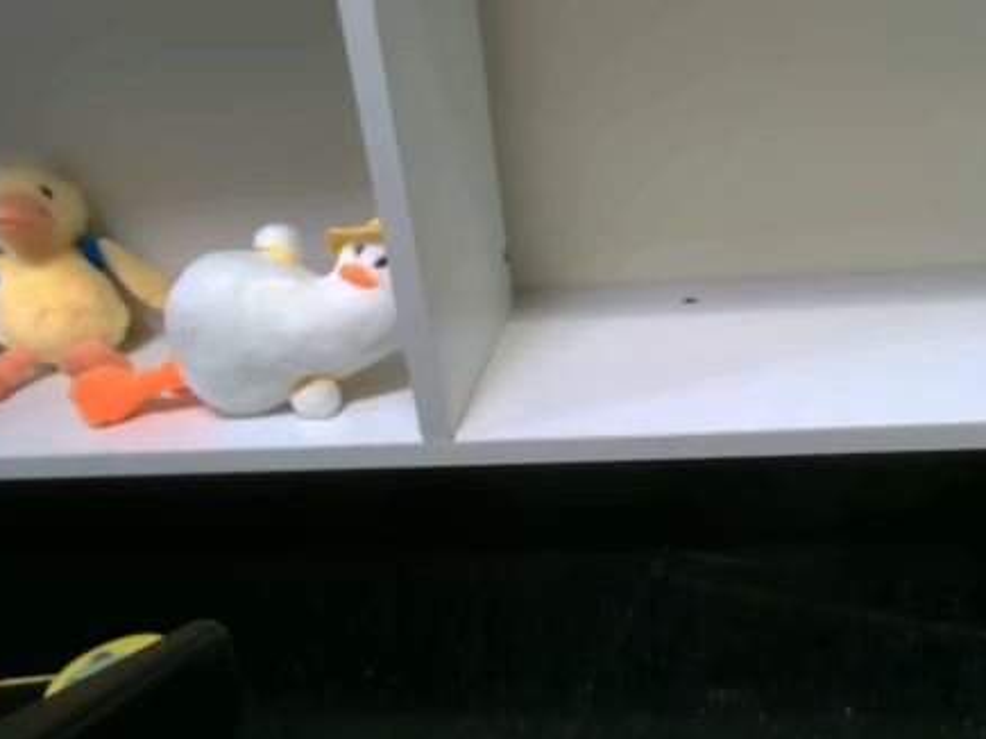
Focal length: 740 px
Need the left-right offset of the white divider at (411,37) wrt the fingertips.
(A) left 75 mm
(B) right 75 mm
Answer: A
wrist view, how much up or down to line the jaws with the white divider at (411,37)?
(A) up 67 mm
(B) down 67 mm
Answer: A
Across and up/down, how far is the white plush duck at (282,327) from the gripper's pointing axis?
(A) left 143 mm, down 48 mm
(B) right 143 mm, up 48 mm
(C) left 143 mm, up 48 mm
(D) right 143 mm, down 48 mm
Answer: A
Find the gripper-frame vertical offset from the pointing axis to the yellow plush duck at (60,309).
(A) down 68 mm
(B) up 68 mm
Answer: A
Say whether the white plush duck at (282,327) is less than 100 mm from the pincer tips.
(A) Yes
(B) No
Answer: B
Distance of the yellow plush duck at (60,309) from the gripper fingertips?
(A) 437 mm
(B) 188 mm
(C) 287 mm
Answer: A
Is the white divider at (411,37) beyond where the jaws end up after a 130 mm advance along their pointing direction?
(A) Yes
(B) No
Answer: A
